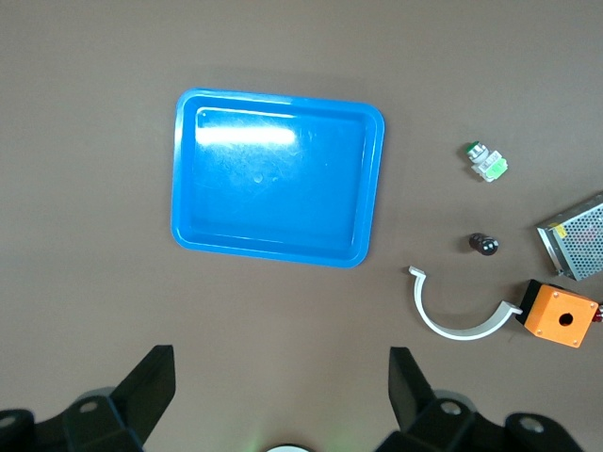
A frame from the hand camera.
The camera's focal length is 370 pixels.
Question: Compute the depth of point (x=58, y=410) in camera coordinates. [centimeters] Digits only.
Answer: 73.0

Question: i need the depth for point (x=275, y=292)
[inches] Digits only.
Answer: 25.8

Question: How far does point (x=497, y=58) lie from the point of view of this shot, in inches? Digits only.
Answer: 22.1

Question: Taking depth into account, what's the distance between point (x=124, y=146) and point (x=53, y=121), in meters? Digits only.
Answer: 0.134

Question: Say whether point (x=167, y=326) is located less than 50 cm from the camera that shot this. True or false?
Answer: false

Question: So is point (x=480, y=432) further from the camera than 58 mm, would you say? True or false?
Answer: true

